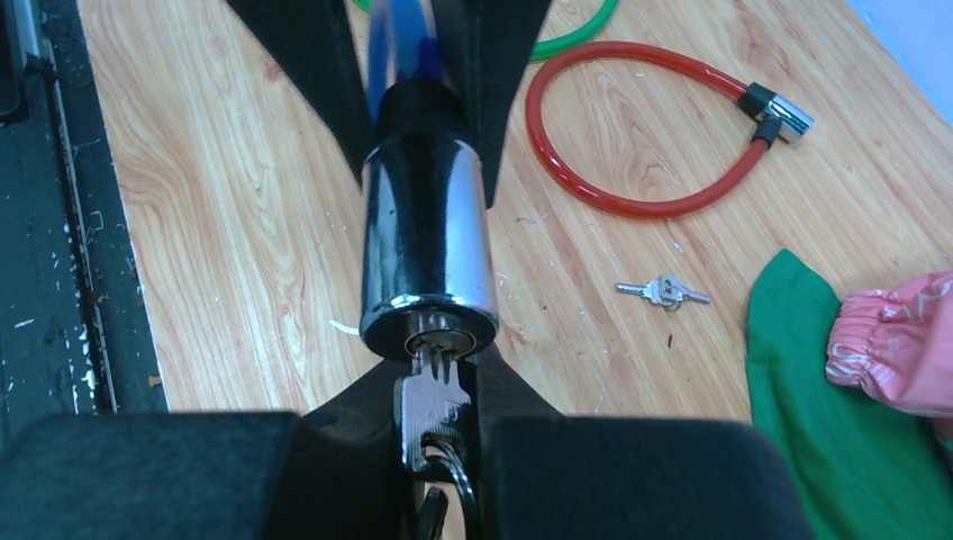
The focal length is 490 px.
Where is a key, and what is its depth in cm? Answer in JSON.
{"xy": [432, 399], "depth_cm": 8.4}
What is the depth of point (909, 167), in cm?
44.0
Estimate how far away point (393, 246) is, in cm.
8.5
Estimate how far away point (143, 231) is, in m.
0.300
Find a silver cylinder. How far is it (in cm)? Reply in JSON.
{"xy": [428, 293], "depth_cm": 7.9}
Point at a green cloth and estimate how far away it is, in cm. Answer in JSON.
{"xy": [859, 449], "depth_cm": 32.6}
